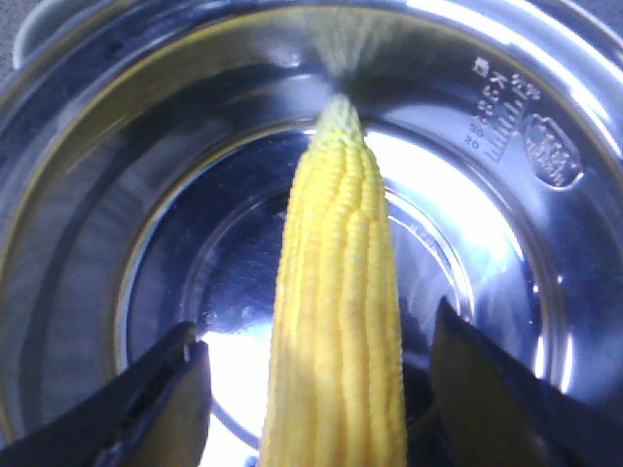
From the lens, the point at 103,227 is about 196mm away.
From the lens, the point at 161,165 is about 210mm away.
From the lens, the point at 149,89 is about 184mm away.
